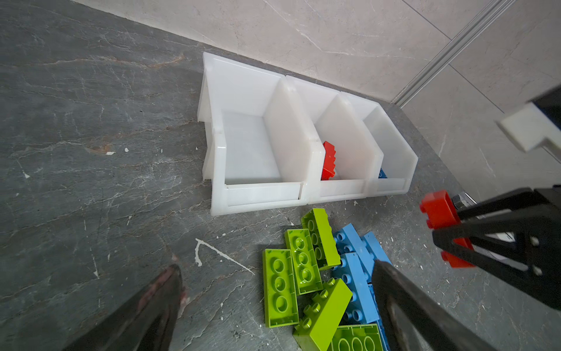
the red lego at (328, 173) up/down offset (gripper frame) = 2.2in down
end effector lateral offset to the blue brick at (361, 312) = 3.3in right
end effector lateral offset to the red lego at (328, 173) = 3.0in right
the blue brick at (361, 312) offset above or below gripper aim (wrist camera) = 5.1in down
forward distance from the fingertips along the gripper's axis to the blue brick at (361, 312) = 2.2in
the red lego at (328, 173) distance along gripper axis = 7.9in
